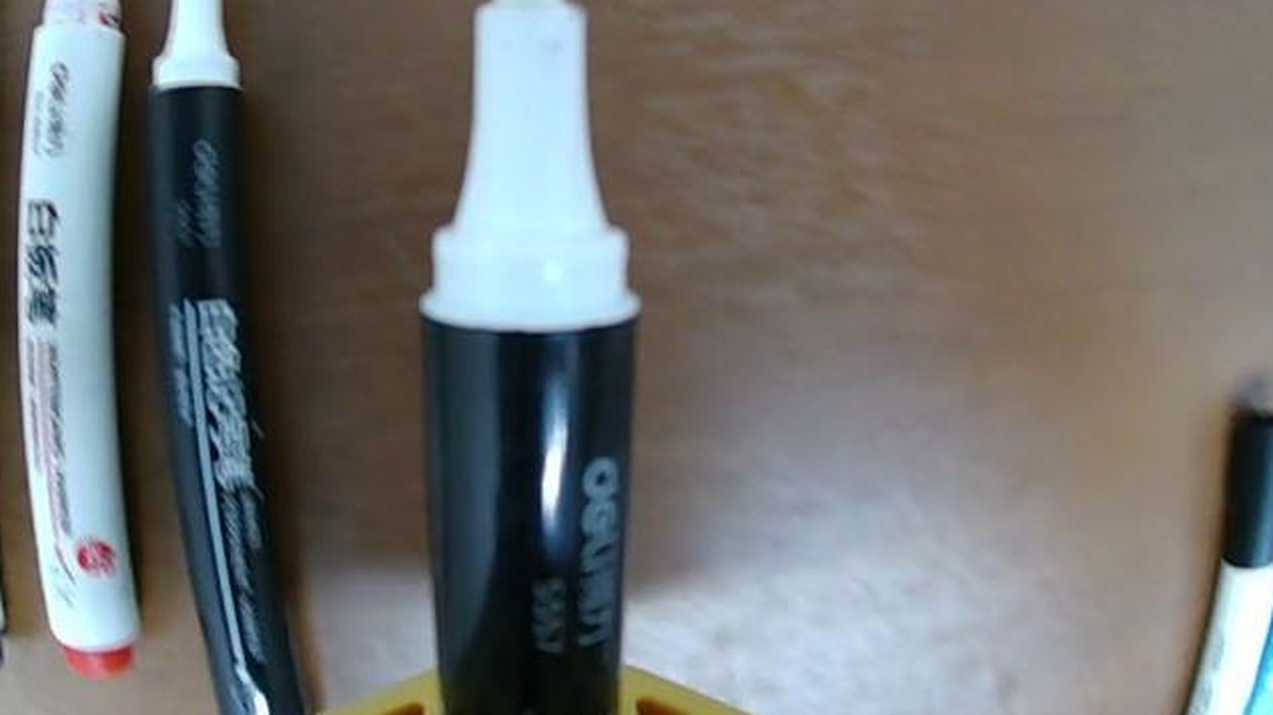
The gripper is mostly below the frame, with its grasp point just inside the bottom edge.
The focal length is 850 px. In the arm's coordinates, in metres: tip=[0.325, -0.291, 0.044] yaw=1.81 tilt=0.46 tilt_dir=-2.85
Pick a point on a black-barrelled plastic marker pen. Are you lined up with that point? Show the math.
Black-barrelled plastic marker pen: pixel (532, 441)
Spot straight below the gripper: (558, 688)
Offset right in the image ~ -0.002 m
Offset up in the image ~ 0.038 m
Image right, in the arm's axes = (cos(yaw), sin(yaw)) = (cos(1.81), sin(1.81)) = (-0.237, 0.972)
Image up, in the arm's axes = (-sin(yaw), cos(yaw)) = (-0.972, -0.237)
Move = offset right * image right + offset up * image up = -0.002 * (-0.237, 0.972) + 0.038 * (-0.972, -0.237) = (-0.036, -0.011) m
New position = tip + move = (0.325, -0.291) + (-0.036, -0.011) = (0.289, -0.302) m
Length of the move = sqrt((-0.036)**2 + (-0.011)**2) = 0.038 m
Lined up (within 0.02 m)? 0.038 >= 0.02, so no
